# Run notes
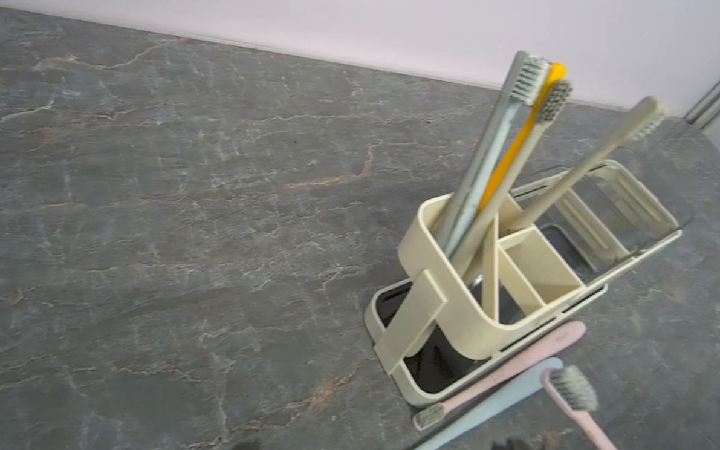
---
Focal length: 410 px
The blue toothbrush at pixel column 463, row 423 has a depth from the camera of 27.1 cm.
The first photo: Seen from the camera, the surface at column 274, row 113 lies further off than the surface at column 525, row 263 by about 16.1 cm.
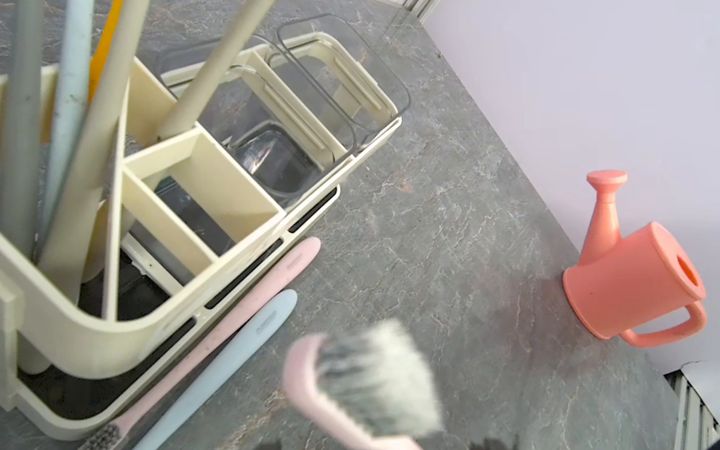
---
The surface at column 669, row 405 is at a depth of 52.1 cm.
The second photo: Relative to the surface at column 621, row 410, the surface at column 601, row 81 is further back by 15.7 cm.
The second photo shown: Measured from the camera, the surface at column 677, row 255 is 45.7 cm away.
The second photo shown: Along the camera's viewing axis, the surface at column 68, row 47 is 12.6 cm out.
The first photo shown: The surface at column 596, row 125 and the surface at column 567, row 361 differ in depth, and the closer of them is the surface at column 567, row 361.
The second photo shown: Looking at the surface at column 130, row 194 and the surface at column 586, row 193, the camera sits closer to the surface at column 130, row 194.
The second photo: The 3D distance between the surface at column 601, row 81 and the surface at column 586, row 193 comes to 15.8 cm.
